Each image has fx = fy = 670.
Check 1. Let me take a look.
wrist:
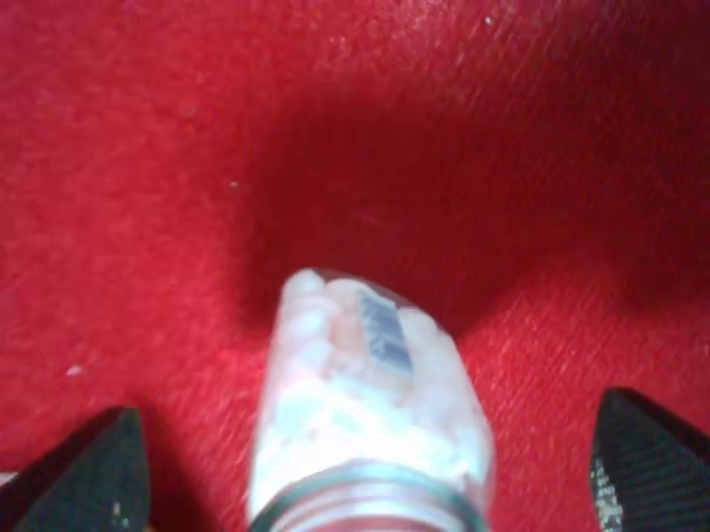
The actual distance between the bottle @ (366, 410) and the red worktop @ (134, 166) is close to 79 mm.
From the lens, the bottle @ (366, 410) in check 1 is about 101 mm away.
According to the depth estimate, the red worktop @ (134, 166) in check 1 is 145 mm from the camera.
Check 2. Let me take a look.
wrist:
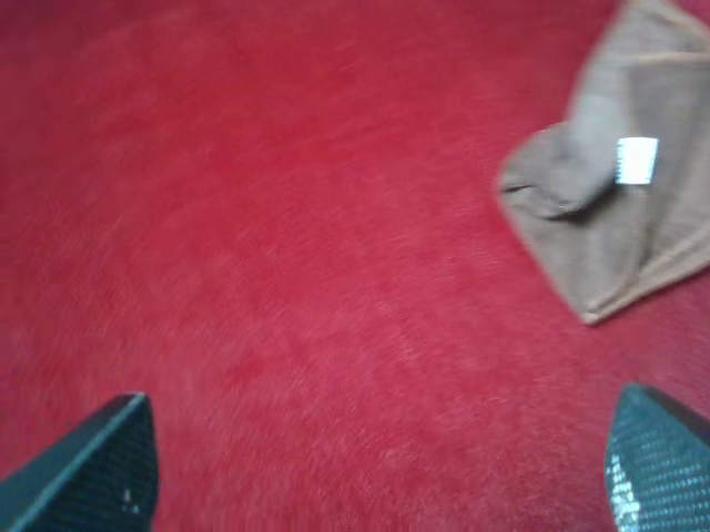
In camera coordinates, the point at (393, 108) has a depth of 443 mm.
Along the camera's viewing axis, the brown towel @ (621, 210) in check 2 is 387 mm out.
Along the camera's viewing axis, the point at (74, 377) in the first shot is 161 mm out.
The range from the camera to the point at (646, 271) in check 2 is 385 mm.
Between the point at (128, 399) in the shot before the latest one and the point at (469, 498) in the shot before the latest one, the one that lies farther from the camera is the point at (128, 399) in the shot before the latest one.
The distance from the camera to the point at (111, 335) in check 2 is 416 mm.
